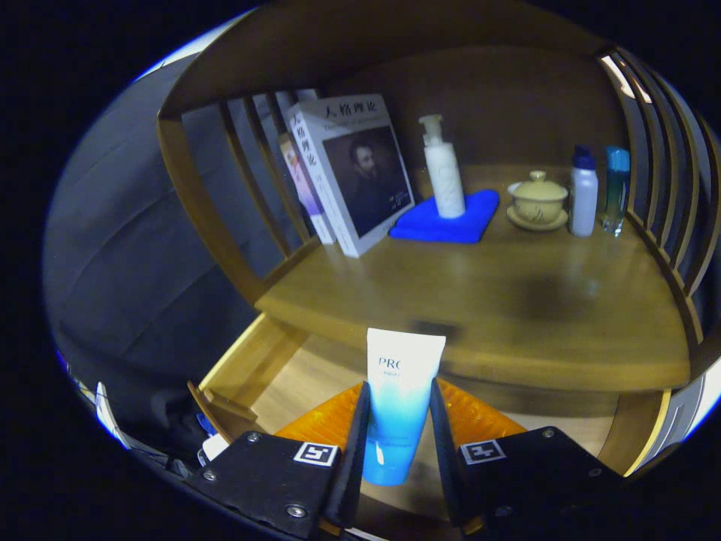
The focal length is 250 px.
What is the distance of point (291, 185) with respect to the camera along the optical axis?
0.381 m

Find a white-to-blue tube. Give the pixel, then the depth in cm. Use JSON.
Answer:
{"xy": [396, 398], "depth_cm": 12.1}

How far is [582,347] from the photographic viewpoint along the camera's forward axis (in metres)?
0.122

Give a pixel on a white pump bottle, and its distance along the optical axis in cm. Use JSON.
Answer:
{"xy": [443, 169], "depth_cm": 31.1}

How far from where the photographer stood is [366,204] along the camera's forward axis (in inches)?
13.76

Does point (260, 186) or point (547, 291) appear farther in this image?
point (260, 186)

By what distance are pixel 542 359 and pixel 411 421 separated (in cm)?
11.0

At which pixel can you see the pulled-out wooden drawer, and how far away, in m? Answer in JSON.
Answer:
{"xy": [251, 361], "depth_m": 0.324}

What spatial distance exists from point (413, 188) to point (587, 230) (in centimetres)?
32.8

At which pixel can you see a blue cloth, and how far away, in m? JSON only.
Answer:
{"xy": [447, 218], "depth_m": 0.341}

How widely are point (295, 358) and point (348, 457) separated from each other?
344 millimetres

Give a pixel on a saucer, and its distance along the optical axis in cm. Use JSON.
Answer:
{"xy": [529, 225], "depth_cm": 26.4}

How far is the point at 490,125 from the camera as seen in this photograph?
0.971ft

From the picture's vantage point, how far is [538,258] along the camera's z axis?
0.228 meters

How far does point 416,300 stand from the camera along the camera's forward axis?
9.57 inches

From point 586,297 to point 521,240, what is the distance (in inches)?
5.27

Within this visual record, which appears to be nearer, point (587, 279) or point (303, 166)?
point (587, 279)

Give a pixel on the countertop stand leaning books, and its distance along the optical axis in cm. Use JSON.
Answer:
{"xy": [353, 169], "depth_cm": 31.9}

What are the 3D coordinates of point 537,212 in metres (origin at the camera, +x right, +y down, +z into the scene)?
(0.220, -0.089, 0.246)

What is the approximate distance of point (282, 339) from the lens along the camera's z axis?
369 millimetres

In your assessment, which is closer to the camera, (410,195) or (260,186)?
(260,186)

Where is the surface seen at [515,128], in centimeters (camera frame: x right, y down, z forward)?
(23.5, -27.2, 27.3)

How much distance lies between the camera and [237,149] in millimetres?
292
